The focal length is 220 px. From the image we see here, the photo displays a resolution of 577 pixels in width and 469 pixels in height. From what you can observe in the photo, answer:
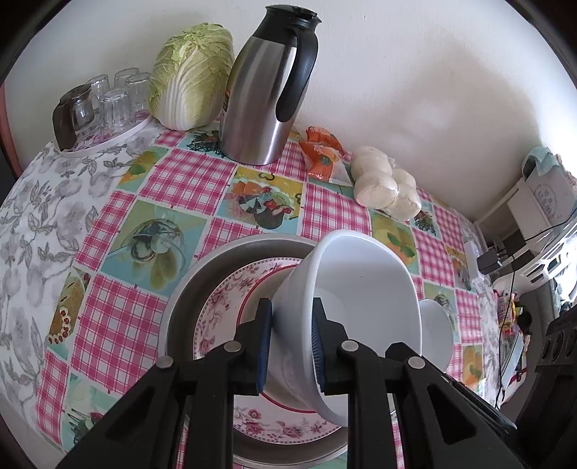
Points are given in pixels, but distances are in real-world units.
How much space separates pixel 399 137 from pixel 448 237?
28.8 cm

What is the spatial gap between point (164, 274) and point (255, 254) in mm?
116

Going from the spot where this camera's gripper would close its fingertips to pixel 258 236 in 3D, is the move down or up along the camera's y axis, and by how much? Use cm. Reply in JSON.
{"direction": "up", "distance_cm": 4.7}

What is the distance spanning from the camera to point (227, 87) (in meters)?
0.265

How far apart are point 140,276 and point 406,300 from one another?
27.1 centimetres

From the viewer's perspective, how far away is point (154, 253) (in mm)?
235

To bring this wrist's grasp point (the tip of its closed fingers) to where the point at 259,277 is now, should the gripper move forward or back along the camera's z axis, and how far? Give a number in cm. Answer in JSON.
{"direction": "forward", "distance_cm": 8.5}

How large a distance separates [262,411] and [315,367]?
0.437 ft

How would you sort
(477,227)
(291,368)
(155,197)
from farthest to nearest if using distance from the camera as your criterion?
(477,227)
(155,197)
(291,368)

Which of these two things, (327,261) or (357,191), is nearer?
(327,261)

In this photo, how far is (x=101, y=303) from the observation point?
182 mm

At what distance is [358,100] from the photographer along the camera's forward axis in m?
0.406

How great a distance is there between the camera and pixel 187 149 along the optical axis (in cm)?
33.5

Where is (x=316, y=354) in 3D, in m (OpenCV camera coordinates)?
(0.012, 0.043, 0.082)

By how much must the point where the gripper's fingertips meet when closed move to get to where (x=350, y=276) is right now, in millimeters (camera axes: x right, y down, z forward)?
(47, -14, 30)

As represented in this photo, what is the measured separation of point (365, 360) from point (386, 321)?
0.099 m

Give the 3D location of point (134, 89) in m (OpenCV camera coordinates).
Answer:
(-0.302, -0.312, 0.270)

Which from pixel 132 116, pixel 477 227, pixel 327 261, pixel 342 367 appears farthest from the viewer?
pixel 477 227

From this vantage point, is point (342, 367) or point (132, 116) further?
point (132, 116)

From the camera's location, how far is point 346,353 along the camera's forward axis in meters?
0.073

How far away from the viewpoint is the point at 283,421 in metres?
0.157

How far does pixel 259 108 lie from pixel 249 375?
1.074ft

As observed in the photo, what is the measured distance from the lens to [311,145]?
1.244 ft

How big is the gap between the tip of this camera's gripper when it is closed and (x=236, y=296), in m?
0.088

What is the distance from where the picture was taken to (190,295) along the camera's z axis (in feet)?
0.565

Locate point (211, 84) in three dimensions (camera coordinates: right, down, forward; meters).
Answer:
(-0.124, -0.266, 0.274)

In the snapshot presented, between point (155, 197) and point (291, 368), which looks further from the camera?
point (155, 197)
